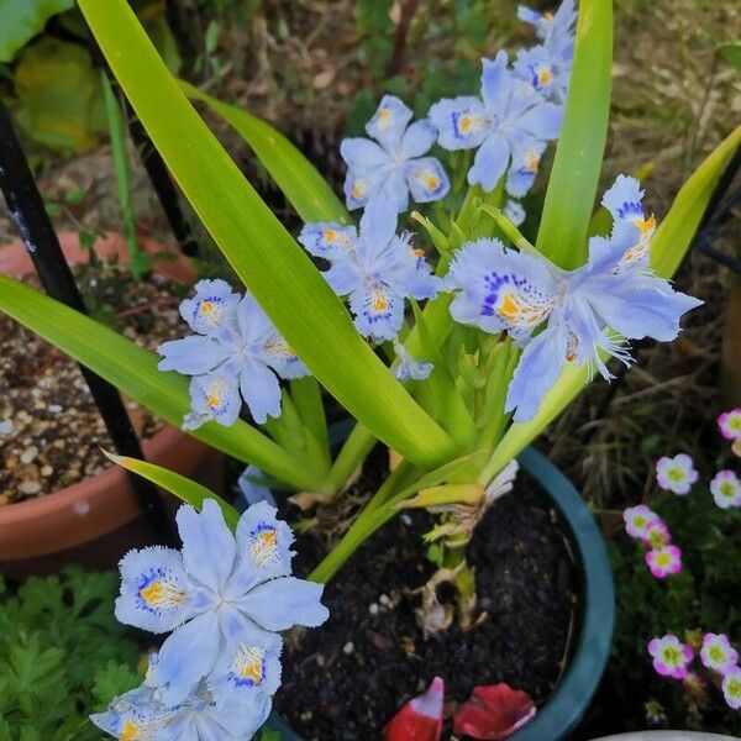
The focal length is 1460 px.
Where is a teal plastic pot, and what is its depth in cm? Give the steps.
Pixel: (589, 611)
Edge pixels: (523, 740), (589, 513)
Apparent size = √((589 − 523)² + (740 − 513)²) = 236 px
Actual size ≈ 8.5 cm
Distance from the camera = focal length × actual size ÷ apparent size = 1460 × 8.5 ÷ 236 = 52.6 cm
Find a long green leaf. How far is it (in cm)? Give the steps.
Pixel: (662, 264)
Edge pixels: (484, 482), (739, 129)
Apparent size = √((739 − 484)² + (482 − 129)²) = 435 px
Actual size ≈ 14.4 cm
Distance from the camera = focal length × actual size ÷ apparent size = 1460 × 14.4 ÷ 435 = 48.3 cm
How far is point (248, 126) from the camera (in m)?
0.505
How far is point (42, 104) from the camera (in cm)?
76.9
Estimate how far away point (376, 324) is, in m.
0.441
